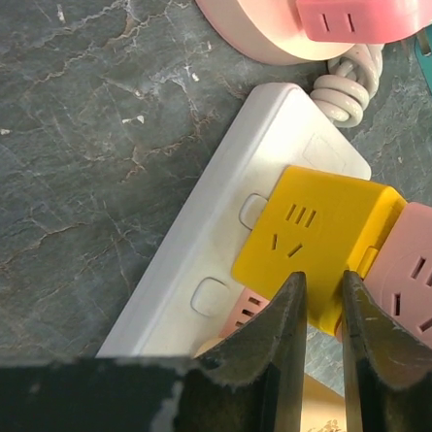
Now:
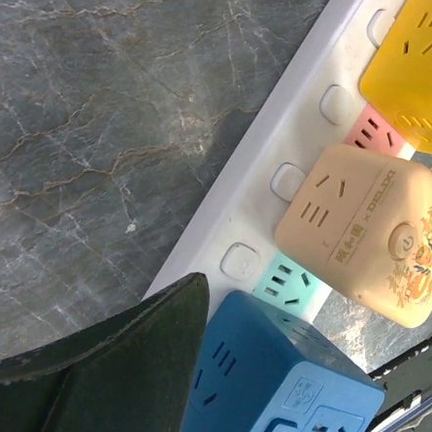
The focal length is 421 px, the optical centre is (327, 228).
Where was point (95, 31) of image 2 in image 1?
out of view
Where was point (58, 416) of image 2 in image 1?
on the gripper
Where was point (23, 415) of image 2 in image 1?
on the gripper
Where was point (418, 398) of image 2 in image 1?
out of view
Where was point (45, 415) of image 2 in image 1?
on the gripper
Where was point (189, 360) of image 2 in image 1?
on the gripper
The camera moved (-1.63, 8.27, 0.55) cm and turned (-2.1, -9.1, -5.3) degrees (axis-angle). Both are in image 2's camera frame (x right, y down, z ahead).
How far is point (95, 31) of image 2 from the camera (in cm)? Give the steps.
In image 1: out of view, so can't triangulate
Depth by eye ≈ 15.7 cm
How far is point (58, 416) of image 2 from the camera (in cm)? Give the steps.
In image 1: it moves with the camera, so can't triangulate
Depth by eye ≈ 6.7 cm
